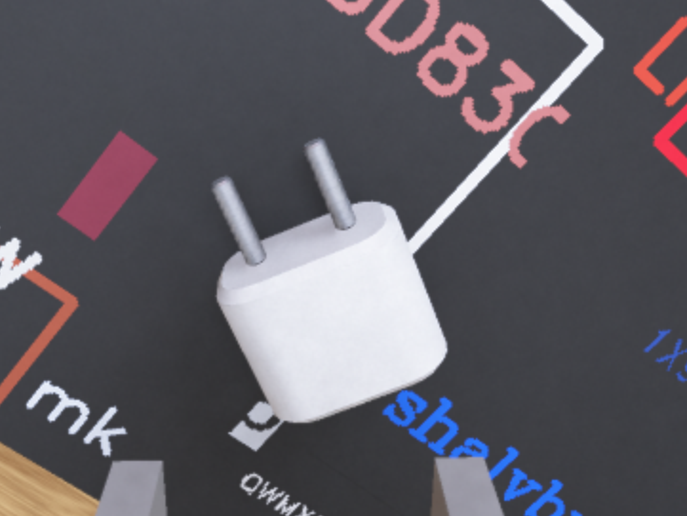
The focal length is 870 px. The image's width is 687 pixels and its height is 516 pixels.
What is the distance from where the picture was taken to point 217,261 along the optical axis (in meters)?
0.184

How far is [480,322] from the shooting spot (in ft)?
0.637

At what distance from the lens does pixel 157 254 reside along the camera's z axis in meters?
0.182

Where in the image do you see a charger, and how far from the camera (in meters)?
(328,303), 0.161 meters

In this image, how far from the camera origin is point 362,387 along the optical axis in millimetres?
168

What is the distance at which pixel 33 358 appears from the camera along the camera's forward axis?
0.189 m

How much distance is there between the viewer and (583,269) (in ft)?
0.627

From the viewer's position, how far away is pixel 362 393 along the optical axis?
16.9 cm

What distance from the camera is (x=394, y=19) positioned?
0.168 meters
